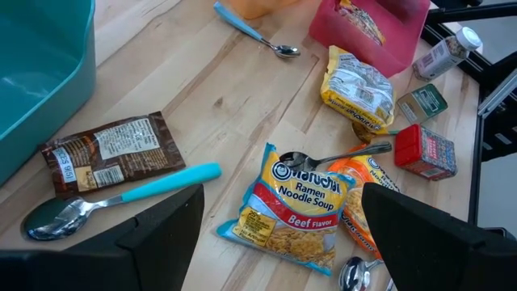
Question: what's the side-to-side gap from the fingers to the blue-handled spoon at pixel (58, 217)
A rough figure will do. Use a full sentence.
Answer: To line the gripper up with the blue-handled spoon at pixel (58, 217), it needs to move 197 millimeters to the left.

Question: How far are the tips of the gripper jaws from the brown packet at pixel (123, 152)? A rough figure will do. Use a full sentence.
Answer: The brown packet at pixel (123, 152) sits 231 millimeters from the gripper's fingertips.

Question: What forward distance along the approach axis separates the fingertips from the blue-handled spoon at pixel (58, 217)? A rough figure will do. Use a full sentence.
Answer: The axial distance from the jaws to the blue-handled spoon at pixel (58, 217) is 105 millimeters.

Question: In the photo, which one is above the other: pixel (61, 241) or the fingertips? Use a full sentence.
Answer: The fingertips appear above pixel (61, 241) in the photo.

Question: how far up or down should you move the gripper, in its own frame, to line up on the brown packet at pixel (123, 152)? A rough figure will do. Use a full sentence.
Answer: In gripper coordinates, the vertical correction needed to align with the brown packet at pixel (123, 152) is 44 millimeters down.

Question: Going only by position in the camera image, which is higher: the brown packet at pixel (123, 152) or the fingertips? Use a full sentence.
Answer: In the camera image, the brown packet at pixel (123, 152) appears higher than the fingertips.

